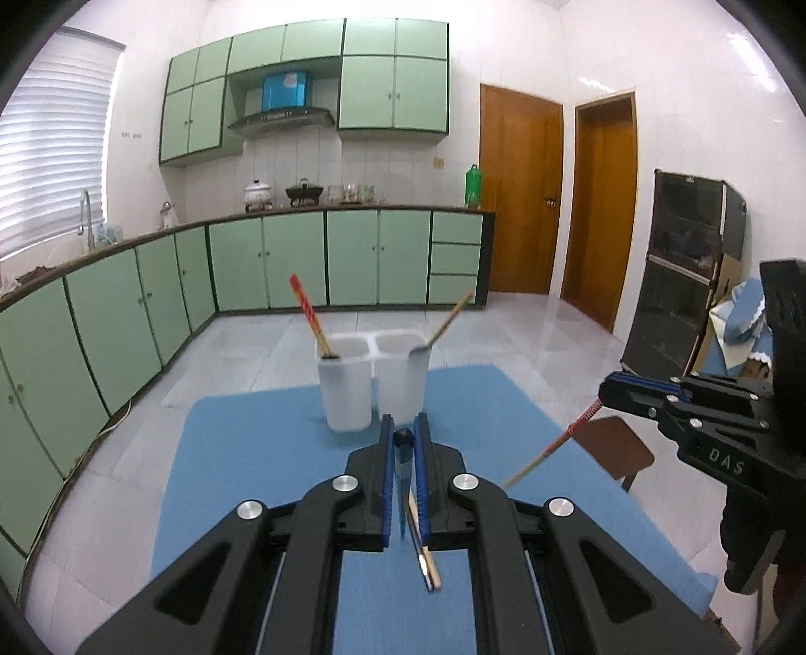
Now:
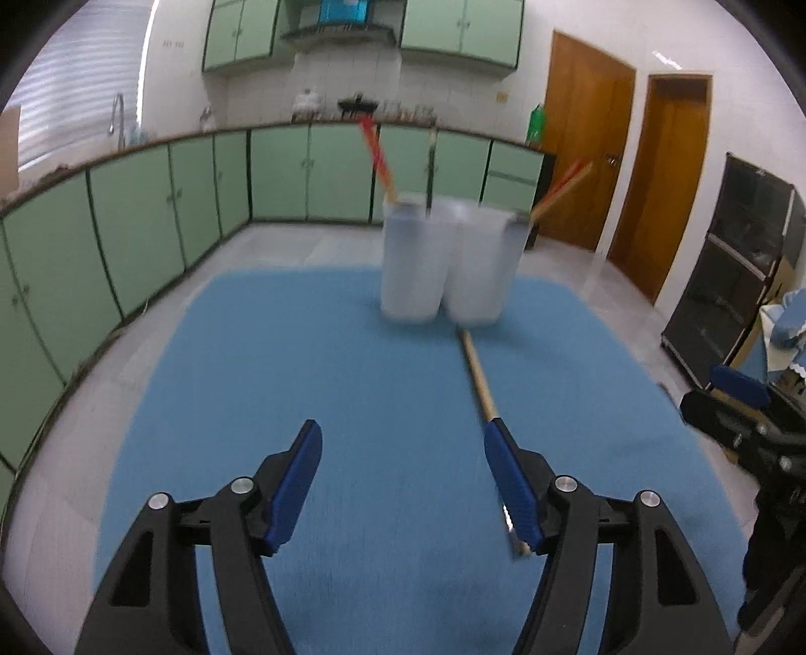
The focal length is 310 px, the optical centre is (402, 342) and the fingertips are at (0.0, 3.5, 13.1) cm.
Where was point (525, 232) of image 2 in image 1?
[425, 355]
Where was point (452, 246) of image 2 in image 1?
[371, 375]
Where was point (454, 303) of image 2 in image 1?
[382, 413]
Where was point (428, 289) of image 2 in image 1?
[359, 408]
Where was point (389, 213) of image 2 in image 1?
[319, 363]
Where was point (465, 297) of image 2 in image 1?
[389, 408]
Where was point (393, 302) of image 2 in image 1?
[335, 419]
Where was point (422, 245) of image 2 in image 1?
[348, 380]
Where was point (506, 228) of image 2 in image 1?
[409, 356]
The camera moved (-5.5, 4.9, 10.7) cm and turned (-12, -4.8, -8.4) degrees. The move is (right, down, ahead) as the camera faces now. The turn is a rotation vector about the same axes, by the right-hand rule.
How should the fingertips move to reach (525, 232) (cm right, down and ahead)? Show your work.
Match in image 1: (425, 355)
Lens distortion: too large to triangulate
Estimated depth ~ 27.3 cm
Right of the camera ~ 12.0 cm
Down from the camera ~ -10.7 cm
Offset = (right, down, depth) - fingertips = (12.0, -10.7, 27.3) - (0.0, 3.5, 13.1) = (12.0, -14.2, 14.2) cm
Between the fingers? no
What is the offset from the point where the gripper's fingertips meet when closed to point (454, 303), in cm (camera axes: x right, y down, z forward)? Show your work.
Match in image 1: (382, 413)
Lens distortion: small
Without the rotation = (382, 413) rotated by (12, 4.8, 8.4) degrees = (403, 345)
Disparity in x = 403 - 454 = -51 px
Pixels from centre = 403 - 402 = 1 px
Depth = (focal length * move right - pixels from centre * move ahead) / disparity = (310 * (-5.5) - 1 * 10.7) / (-51) = (-1705 - 10.7) / (-51) = -1715.7 / (-51) = 33.6 cm
Right of the camera = (x - centre x) * depth / focal length = (454 - 402) * 33.6 / 310 = 5.6 cm
Down from the camera = (y - centre y) * depth / focal length = (303 - 342) * 33.6 / 310 = -4.2 cm
Offset = (right, down, depth) - fingertips = (5.6, -4.2, 33.6) - (0.0, 3.5, 13.1) = (5.6, -7.7, 20.5) cm
Between the fingers? no
